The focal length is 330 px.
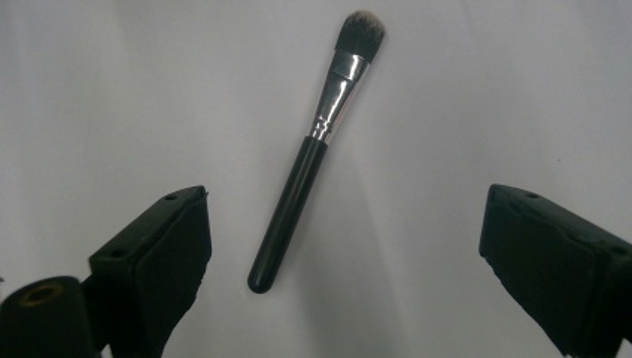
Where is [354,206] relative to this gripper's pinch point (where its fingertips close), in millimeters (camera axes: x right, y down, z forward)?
(10, 7, 46)

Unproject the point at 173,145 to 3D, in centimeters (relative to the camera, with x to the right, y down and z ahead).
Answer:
(-7.1, -1.7, 16.2)

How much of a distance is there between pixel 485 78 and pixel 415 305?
0.384ft

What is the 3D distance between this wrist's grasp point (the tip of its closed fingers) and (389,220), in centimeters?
5.4

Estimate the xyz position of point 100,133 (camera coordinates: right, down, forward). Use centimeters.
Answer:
(-10.9, -2.3, 16.3)

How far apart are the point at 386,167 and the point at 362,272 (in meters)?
0.05

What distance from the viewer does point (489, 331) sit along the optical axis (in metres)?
0.15

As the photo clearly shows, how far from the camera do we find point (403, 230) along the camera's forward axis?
0.16 meters

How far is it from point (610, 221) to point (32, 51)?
30.2 cm

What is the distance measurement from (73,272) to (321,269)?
121mm

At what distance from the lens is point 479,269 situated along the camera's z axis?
154mm

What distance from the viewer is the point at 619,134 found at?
0.16m

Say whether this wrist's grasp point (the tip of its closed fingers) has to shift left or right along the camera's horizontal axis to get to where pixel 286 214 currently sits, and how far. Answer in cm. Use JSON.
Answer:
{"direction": "left", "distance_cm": 2.2}

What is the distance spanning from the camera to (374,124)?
16.1 cm

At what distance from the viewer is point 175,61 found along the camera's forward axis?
16.6 centimetres

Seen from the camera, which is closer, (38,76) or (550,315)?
(550,315)

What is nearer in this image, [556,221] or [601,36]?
[556,221]

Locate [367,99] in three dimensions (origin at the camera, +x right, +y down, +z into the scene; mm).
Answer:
(26, -40, 162)

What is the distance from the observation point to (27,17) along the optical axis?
169mm

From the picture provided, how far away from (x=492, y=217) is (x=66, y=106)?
0.648 feet

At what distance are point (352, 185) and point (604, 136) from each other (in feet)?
0.41

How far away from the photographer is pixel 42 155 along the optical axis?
16.3 cm

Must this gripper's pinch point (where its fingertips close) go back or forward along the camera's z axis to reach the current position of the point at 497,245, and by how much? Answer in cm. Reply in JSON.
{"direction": "back", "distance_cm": 2.5}

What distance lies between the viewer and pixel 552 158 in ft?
0.52
